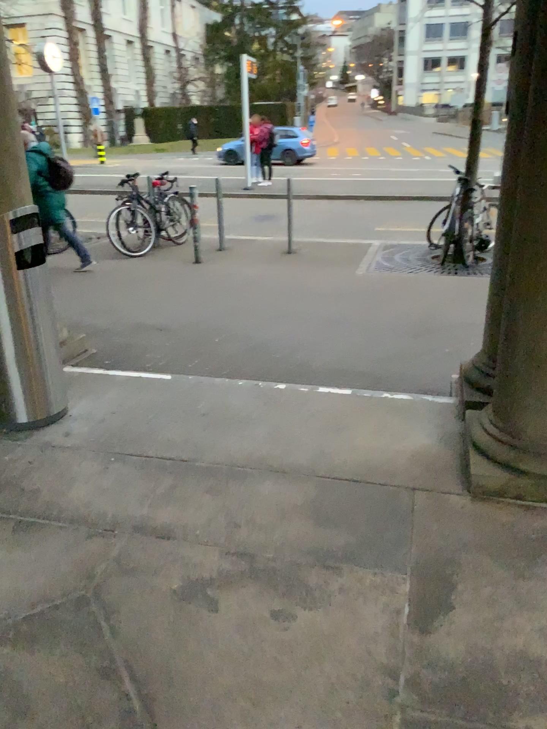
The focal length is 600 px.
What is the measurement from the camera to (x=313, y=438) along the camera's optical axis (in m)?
2.86

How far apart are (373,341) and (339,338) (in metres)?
0.27

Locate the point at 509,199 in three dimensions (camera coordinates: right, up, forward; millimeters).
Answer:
(1031, 682, 2621)

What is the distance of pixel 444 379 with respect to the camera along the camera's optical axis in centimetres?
389

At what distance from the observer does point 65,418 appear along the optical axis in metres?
3.09

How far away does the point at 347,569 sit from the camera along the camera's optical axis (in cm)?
200

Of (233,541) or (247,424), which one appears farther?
(247,424)

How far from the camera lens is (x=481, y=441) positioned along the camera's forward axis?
2.43 meters

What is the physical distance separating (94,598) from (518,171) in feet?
7.55

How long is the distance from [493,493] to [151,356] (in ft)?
8.86

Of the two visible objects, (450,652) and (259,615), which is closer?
(450,652)

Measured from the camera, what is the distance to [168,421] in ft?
10.0

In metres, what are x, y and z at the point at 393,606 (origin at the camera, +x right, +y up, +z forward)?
(0.37, -0.76, 1.83)

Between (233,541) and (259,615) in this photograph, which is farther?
(233,541)

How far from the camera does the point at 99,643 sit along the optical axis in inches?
67.7

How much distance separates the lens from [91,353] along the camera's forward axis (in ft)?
14.2

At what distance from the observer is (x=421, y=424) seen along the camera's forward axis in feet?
9.72

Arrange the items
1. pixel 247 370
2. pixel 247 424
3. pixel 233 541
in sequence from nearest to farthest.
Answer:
pixel 233 541
pixel 247 424
pixel 247 370

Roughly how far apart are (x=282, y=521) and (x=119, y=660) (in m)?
0.78

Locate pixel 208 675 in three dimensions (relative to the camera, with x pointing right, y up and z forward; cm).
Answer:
(-17, -85, 162)

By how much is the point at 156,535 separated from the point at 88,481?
51 centimetres

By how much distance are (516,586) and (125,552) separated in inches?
50.8

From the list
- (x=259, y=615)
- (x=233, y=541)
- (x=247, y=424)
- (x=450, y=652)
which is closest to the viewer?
(x=450, y=652)
